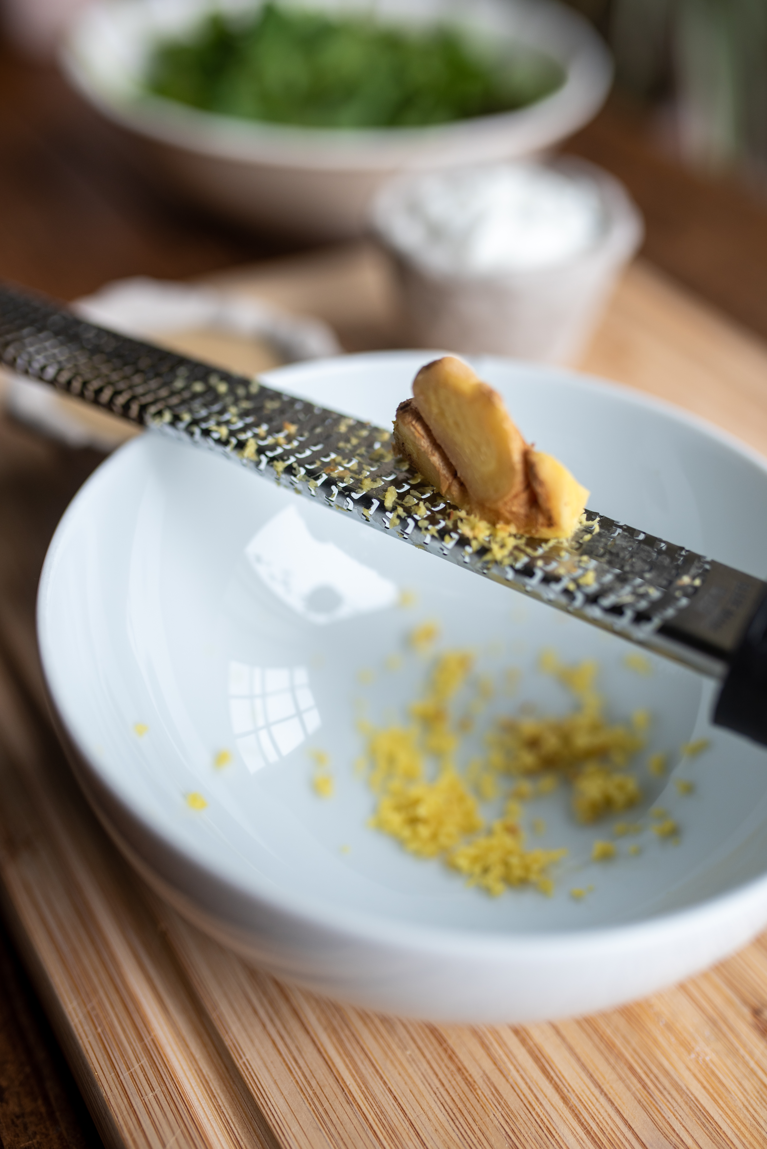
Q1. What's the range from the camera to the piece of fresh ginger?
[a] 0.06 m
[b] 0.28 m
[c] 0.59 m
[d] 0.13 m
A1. b

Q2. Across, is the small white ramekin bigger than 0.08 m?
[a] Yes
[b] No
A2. b

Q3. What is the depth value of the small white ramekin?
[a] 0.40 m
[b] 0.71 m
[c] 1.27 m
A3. a

